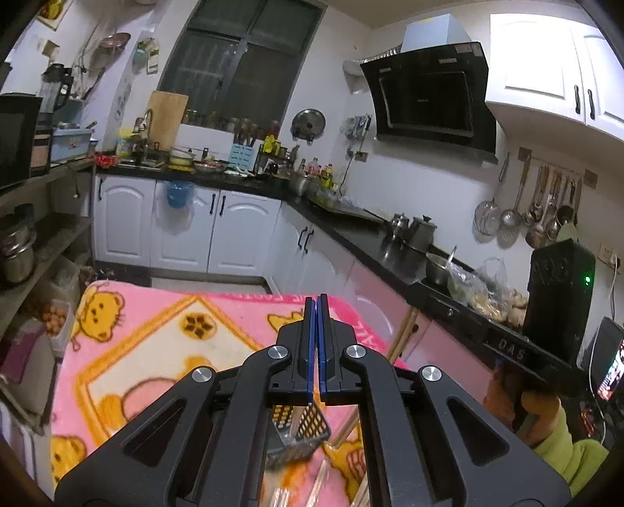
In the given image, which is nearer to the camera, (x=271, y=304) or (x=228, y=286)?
(x=271, y=304)

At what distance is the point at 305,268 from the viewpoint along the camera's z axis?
121.7 cm

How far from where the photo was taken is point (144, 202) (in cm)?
115.9

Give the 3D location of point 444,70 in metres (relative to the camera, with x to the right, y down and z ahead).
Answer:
(0.641, -0.865, 0.790)

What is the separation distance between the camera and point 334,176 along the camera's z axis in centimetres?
198.1

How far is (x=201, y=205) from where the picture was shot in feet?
4.373

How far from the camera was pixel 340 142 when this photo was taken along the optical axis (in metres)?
1.995

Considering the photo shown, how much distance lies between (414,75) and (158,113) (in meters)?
1.760

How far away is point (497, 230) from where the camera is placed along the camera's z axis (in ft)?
2.812

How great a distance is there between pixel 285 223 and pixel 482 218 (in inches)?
43.86

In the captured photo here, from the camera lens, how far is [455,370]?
485 millimetres

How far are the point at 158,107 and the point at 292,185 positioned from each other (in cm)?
124.6

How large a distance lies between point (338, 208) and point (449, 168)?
0.671m

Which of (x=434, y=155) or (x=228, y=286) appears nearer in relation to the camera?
(x=434, y=155)

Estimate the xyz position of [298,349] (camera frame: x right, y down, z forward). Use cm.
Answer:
(-0.5, 3.7, 8.3)

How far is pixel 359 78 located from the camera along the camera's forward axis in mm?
1837

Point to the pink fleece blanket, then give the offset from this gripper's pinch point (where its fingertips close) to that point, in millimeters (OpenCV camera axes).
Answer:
(164, 335), offset (-316, 153, 291)

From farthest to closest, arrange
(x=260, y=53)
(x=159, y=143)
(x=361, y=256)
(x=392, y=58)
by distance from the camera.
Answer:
(x=260, y=53), (x=159, y=143), (x=392, y=58), (x=361, y=256)
